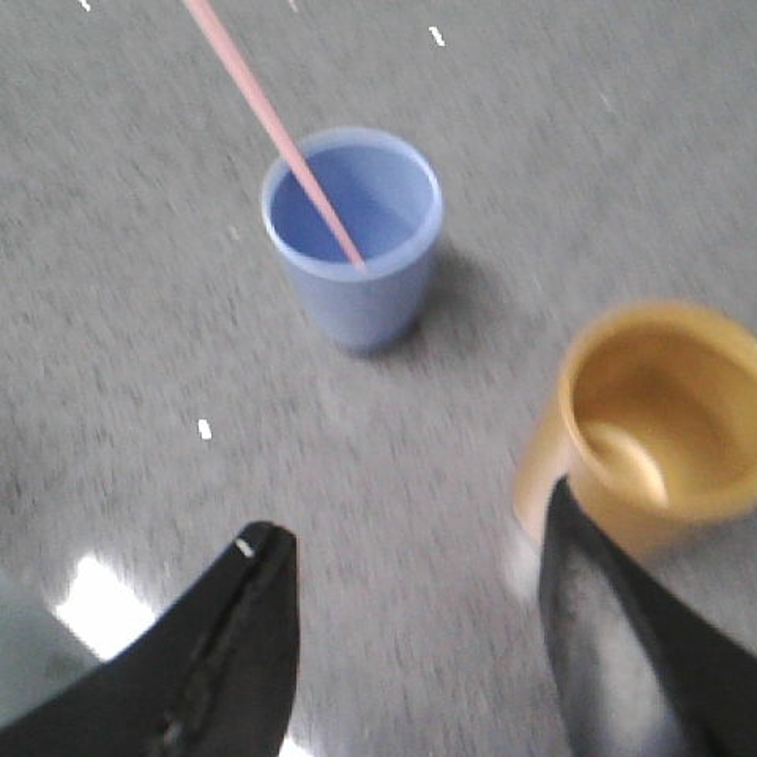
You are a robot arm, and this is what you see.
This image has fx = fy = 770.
Q: If columns are counted from the image's left edge, is the blue cup at pixel (380, 185)'s column number minus the salmon-pink chopstick at pixel (205, 24)'s positive or negative?
A: positive
Q: If you stood in front of the camera looking at it, would the salmon-pink chopstick at pixel (205, 24) be on your right?
A: yes
Q: In OpenGL-style texture coordinates with v = 0 at the bottom of the image, which has the greater v, the salmon-pink chopstick at pixel (205, 24) or the blue cup at pixel (380, 185)?
A: the salmon-pink chopstick
